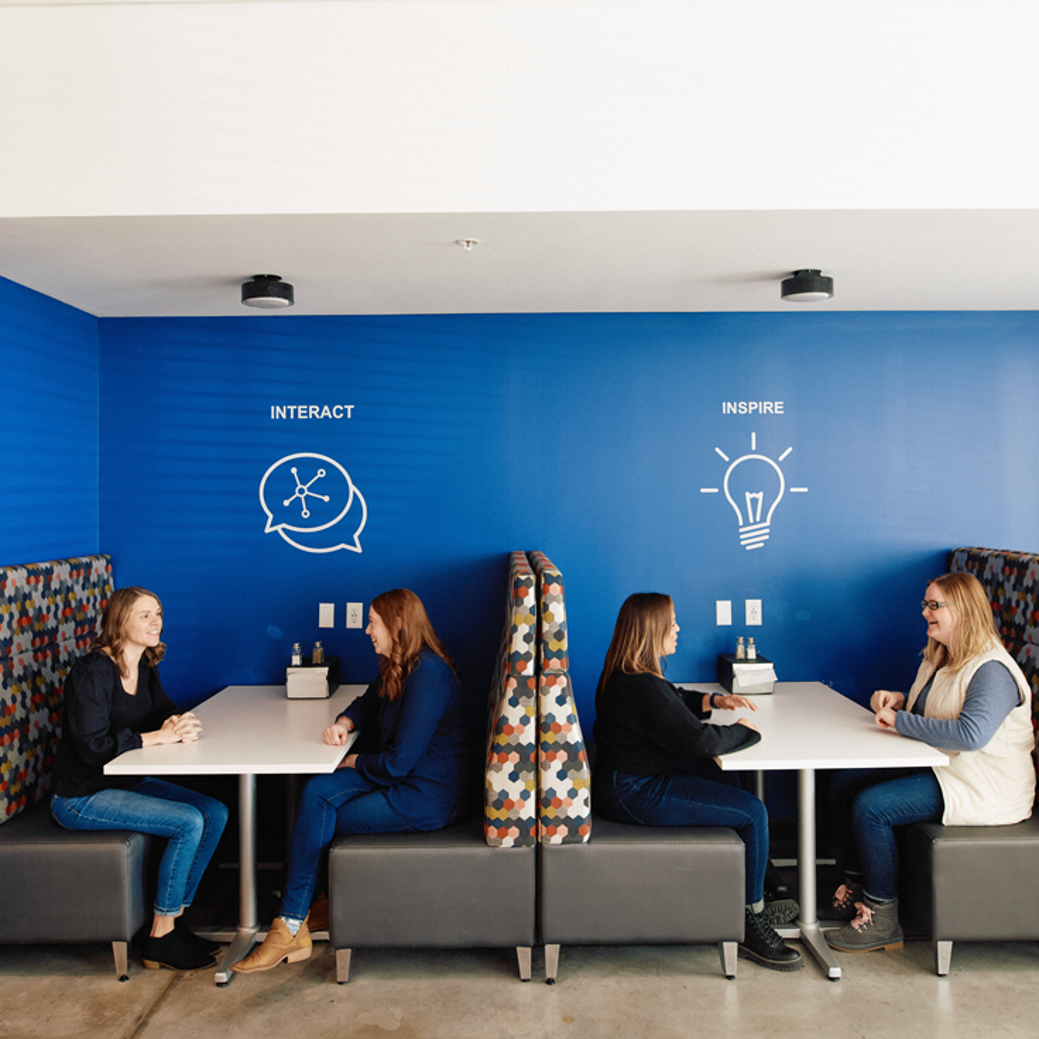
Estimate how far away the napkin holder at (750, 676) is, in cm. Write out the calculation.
Edge pixels: (716, 673), (776, 675)
Real size ≈ 23.3 cm
Apparent size = √((776 − 716)² + (675 − 673)²) = 60 px
Focal length ≈ 900 px
Depth = focal length × real size ÷ apparent size = 900 × 23.3 ÷ 60 = 349.5 cm
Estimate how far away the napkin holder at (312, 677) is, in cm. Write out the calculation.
Edge pixels: (286, 677), (339, 677)
Real size ≈ 20.4 cm
Apparent size = 339 − 286 = 53 px
Depth = focal length × real size ÷ apparent size = 900 × 20.4 ÷ 53 = 346.4 cm
